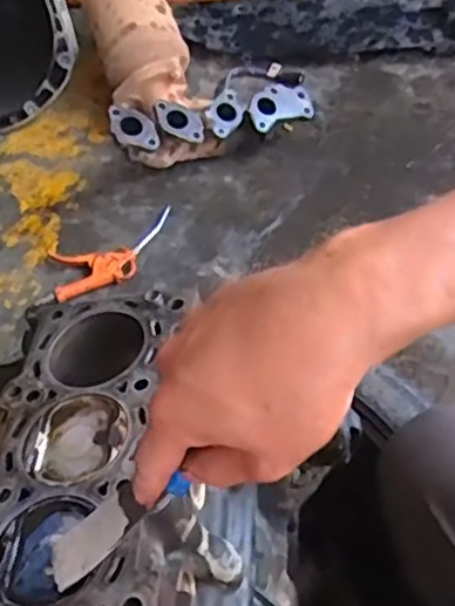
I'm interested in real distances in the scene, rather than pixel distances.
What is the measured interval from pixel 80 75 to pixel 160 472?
3.573 ft

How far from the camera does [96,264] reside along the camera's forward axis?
3.338 feet

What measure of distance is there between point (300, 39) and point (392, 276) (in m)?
1.140

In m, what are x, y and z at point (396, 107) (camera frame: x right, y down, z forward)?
(0.269, -0.310, 1.137)

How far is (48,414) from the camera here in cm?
49.2

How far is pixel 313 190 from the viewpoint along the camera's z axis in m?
1.085

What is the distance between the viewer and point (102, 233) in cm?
108.7

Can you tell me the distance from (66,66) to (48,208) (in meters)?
0.240

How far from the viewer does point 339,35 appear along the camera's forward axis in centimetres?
128.5

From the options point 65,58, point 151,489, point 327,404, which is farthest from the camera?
point 65,58

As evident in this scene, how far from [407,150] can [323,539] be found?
67.9cm

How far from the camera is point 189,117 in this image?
1056 millimetres

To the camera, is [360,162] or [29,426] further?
[360,162]

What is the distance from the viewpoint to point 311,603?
0.765 m

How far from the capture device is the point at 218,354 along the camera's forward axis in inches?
11.19

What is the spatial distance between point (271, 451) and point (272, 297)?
65mm

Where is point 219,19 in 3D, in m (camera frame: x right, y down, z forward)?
(-0.014, -0.526, 1.347)

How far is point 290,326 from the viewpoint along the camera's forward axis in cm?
27.0

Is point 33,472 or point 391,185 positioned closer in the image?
point 33,472

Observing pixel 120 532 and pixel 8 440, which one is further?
pixel 8 440

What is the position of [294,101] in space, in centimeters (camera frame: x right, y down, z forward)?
(10.6, -31.5, 112.6)

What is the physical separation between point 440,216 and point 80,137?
40.12 inches

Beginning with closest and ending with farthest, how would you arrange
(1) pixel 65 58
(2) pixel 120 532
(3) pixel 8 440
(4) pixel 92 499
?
(2) pixel 120 532, (4) pixel 92 499, (3) pixel 8 440, (1) pixel 65 58
